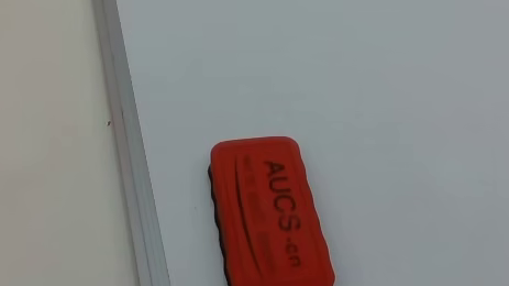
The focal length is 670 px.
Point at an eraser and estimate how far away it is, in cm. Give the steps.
Pixel: (272, 241)
Edges: (220, 232), (316, 215)
Size in the image = √((316 - 220)² + (232 - 215)²) = 97 px
Physical size ≈ 5.9 cm
Depth = focal length × physical size / size in the image = 670 × 5.9 / 97 = 40.8 cm
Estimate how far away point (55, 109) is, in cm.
47.4
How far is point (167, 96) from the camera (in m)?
0.486
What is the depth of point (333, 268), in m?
0.405
